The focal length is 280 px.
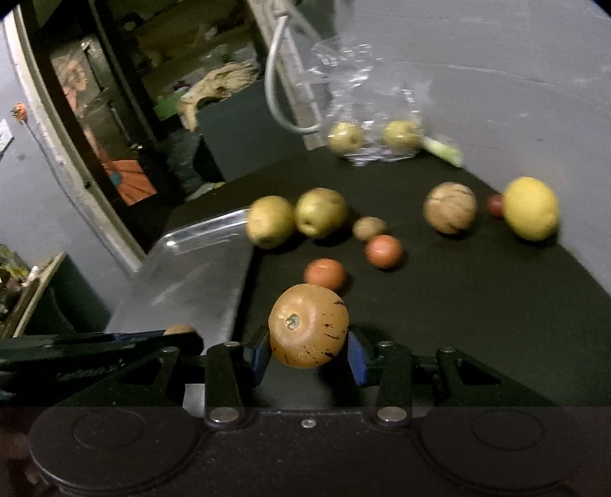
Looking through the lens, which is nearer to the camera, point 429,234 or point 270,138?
point 429,234

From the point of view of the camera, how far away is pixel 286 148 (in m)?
1.161

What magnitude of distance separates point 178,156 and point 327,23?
138.9cm

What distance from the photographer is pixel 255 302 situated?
276mm

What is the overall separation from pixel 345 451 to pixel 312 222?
248mm

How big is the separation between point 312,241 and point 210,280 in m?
0.129

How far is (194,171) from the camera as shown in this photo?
1.593 m

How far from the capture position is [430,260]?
0.243 meters

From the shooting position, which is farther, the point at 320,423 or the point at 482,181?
the point at 482,181

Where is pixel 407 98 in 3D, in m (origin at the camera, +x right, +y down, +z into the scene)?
(0.144, -0.241, 0.353)

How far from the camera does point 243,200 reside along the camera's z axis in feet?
1.507

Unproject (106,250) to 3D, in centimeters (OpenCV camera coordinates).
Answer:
(-71.5, -4.2, 81.3)

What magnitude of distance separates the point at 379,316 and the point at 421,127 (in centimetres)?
29.8

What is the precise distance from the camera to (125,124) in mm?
1207

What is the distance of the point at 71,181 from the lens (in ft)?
2.120

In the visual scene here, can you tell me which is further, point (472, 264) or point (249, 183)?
point (249, 183)

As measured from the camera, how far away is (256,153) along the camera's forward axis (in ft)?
3.750

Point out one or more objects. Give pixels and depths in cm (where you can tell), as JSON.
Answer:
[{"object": "crinkled clear plastic bag", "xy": [355, 96]}, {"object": "desk", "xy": [477, 306], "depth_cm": 19.4}, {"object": "orange-brown fruit", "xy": [308, 326], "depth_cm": 13.1}]
